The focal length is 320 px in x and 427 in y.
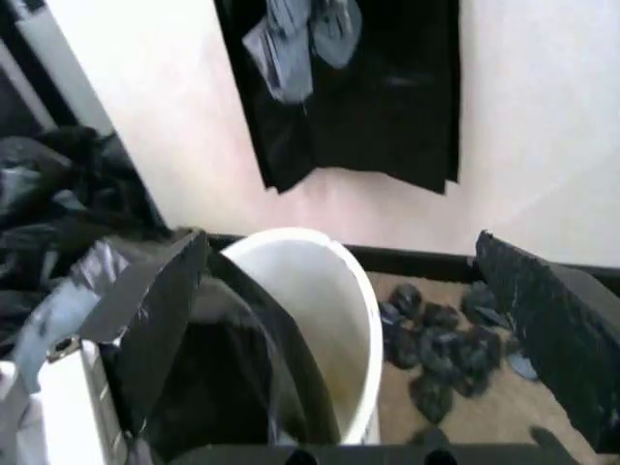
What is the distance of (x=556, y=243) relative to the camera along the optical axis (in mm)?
501

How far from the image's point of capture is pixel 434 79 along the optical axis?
359 mm

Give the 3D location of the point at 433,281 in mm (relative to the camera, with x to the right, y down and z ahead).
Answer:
(253, 72, 620)

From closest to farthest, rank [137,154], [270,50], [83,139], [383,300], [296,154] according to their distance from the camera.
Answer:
[270,50]
[296,154]
[383,300]
[137,154]
[83,139]

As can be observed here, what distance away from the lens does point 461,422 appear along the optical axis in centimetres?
46.7

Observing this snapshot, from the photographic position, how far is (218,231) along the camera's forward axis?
0.820 metres

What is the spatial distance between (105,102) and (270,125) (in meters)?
0.495

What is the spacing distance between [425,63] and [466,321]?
361 millimetres

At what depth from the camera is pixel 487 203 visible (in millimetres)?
508

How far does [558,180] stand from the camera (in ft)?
1.472

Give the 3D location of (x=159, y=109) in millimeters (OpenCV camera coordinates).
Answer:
(-309, -195, 663)

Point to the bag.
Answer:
(223, 379)

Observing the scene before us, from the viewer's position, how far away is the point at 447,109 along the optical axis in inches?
14.66

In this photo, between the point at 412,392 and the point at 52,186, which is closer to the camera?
the point at 412,392

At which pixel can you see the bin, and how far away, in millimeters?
(338, 301), 391 millimeters

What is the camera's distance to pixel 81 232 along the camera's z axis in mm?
729

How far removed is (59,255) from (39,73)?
0.567 m

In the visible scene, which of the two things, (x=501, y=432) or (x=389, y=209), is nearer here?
(x=501, y=432)

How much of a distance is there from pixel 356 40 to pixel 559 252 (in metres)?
0.430
